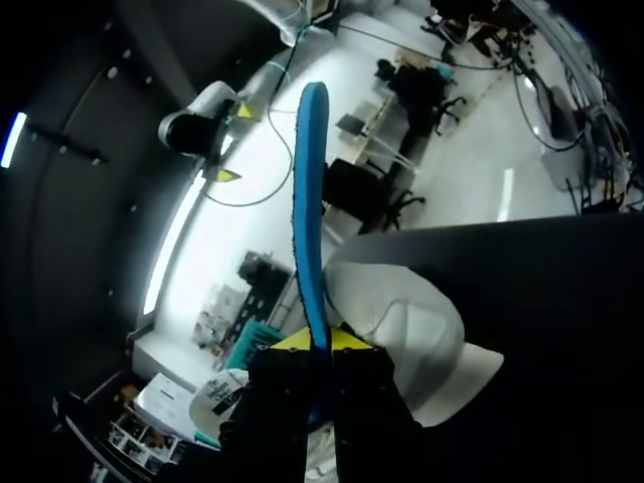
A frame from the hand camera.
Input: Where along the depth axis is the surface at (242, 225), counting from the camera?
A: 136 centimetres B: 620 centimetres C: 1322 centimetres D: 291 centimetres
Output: D
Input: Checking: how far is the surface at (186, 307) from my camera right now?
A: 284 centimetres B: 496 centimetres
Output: A
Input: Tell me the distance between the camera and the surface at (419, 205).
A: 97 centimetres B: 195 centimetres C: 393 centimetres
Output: B
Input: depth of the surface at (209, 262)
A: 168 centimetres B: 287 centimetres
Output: B
